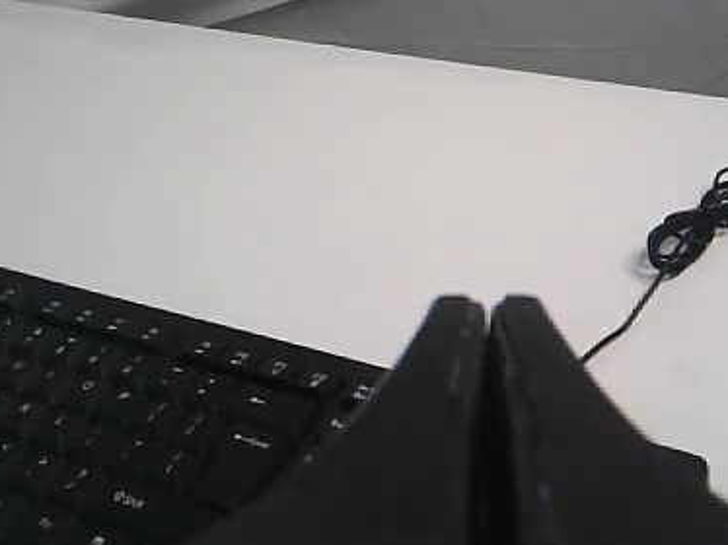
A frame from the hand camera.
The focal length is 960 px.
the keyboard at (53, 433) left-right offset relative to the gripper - left by 16 cm
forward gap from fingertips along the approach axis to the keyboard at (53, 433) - 21 cm
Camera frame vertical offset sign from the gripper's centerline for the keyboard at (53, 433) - down
